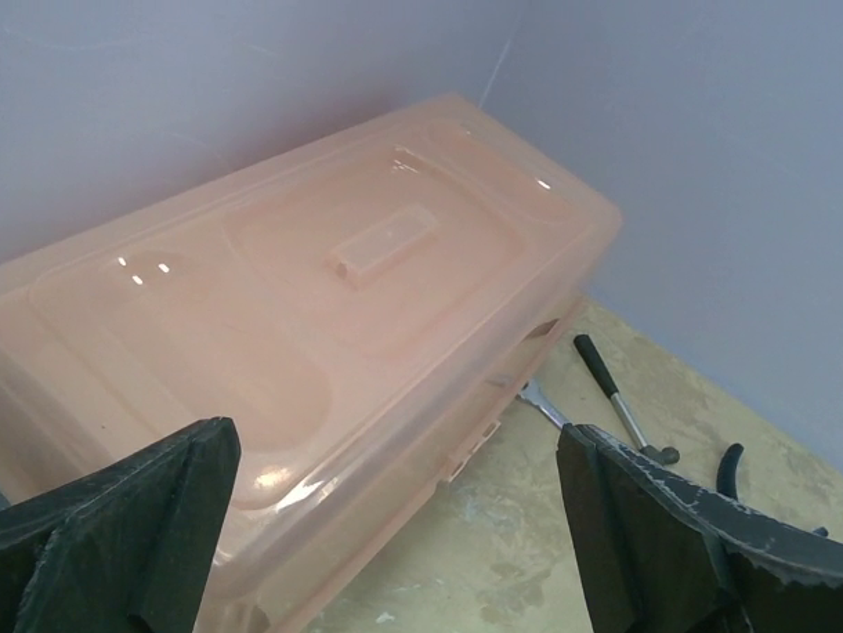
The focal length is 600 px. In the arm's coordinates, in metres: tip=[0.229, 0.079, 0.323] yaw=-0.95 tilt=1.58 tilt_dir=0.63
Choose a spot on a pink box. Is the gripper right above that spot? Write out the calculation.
Pink box: pixel (330, 300)
Where the gripper would land: (322, 582)
Offset right in the image ≈ -0.013 m
Offset up in the image ≈ 0.142 m
Image right, in the arm's axes = (cos(yaw), sin(yaw)) = (cos(-0.95), sin(-0.95)) = (0.582, -0.813)
Image up, in the arm's axes = (-sin(yaw), cos(yaw)) = (0.813, 0.582)
Move = offset right × image right + offset up × image up = -0.013 × (0.582, -0.813) + 0.142 × (0.813, 0.582) = (0.108, 0.093) m
Goal = tip + move = (0.229, 0.079) + (0.108, 0.093) = (0.337, 0.172) m
Length of the move = √(0.108² + 0.093²) = 0.143 m
Lined up (within 0.02 m)? 0.143 ≥ 0.02, so no
